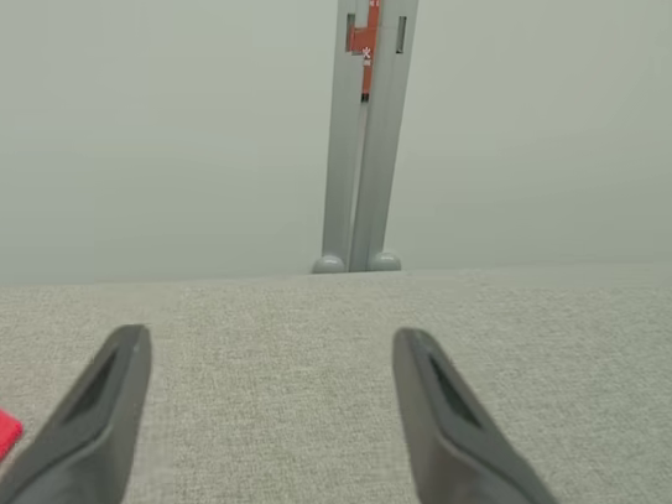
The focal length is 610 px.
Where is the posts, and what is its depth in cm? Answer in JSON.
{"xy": [370, 135], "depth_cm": 66.1}
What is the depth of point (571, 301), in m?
0.37
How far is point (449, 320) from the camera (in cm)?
34.7
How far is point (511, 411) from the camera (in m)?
0.27
